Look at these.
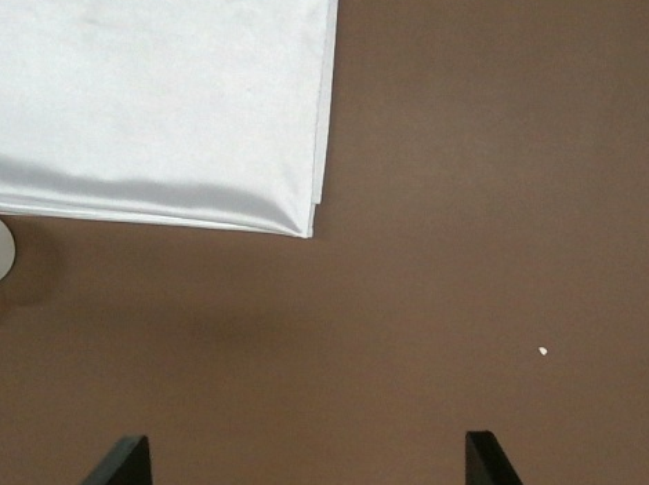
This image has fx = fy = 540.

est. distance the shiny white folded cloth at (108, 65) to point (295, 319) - 34.7 centimetres.
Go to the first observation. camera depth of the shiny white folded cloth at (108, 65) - 58.8 centimetres.
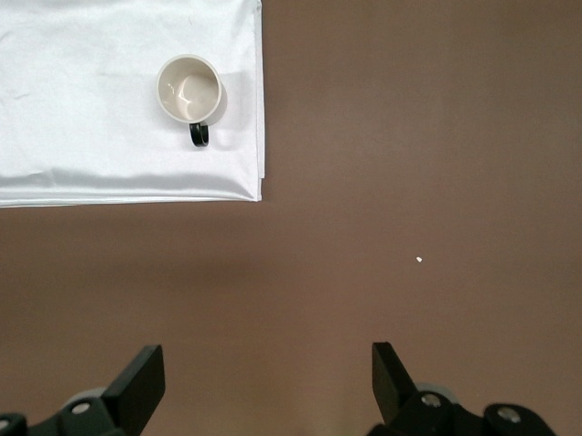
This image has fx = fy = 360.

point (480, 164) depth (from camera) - 61.3 centimetres.
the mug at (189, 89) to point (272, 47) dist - 15.3 centimetres.
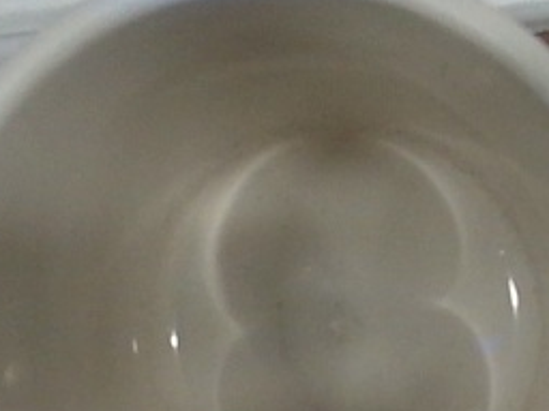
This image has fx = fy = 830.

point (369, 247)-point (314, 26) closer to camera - Point (314, 26).
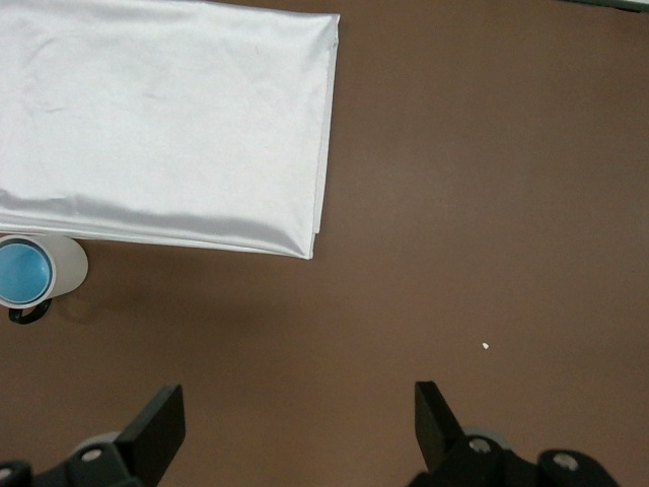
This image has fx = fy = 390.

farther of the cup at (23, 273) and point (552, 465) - The cup at (23, 273).
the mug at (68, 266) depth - 52.3 centimetres.
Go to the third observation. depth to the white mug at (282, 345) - 18.7 centimetres.
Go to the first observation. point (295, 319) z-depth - 61.2 centimetres.
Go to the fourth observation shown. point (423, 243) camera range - 59.2 centimetres.
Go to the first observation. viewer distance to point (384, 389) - 61.8 centimetres.
